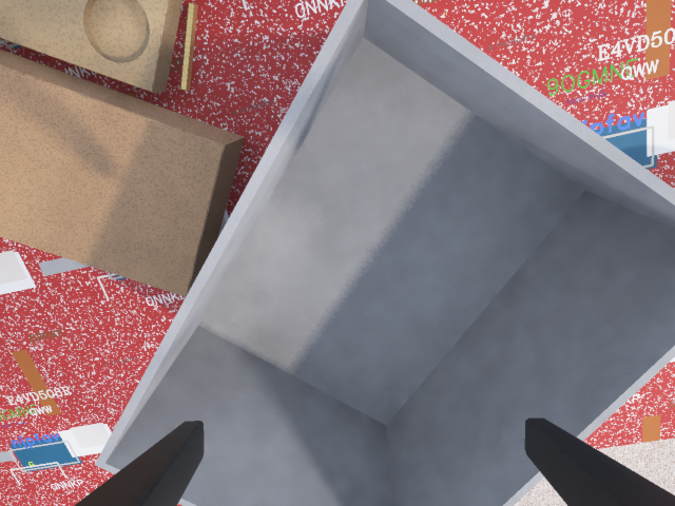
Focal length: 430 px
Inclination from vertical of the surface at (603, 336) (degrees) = 0
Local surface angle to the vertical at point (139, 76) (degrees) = 90
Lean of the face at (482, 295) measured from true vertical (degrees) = 90
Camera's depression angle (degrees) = 69
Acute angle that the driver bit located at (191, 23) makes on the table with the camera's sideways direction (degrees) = 77
